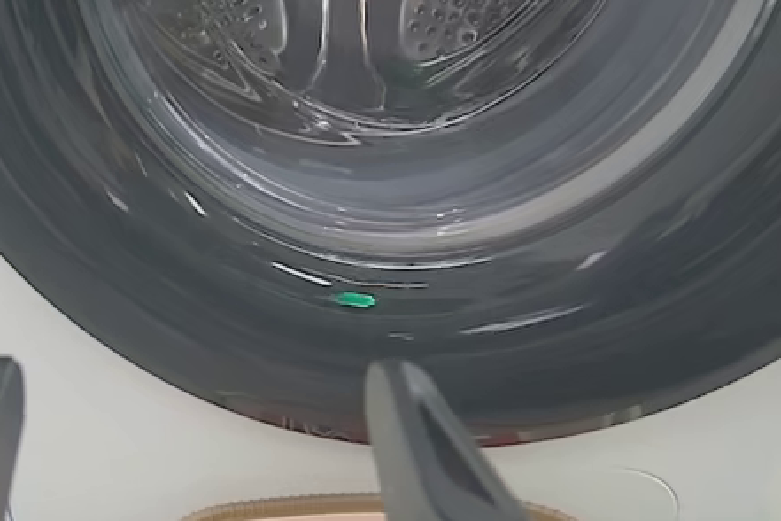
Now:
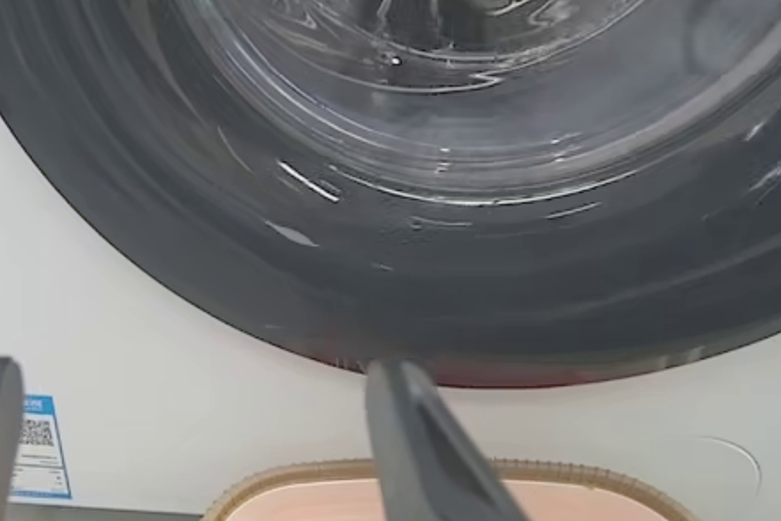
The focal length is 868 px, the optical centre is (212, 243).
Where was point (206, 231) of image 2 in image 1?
[142, 280]
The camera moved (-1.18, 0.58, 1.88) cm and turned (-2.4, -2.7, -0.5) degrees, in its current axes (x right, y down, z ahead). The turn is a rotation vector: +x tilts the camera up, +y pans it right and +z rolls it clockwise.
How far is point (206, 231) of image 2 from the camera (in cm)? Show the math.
Same point in image 1: (142, 280)
Lens distortion: small
Without the rotation = (142, 280) rotated by (2.4, 2.7, 0.5) degrees = (183, 243)
Disparity in x = 183 - 206 = -23 px
Pixels from centre = 183 - 212 = -29 px
Depth = (focal length · move right - pixels from centre · move ahead) / disparity = (868 · (-1.18) - (-29) · 1.88) / (-23) = (-1024.24 - (-54.52)) / (-23) = -969.72 / (-23) = 42.2 cm
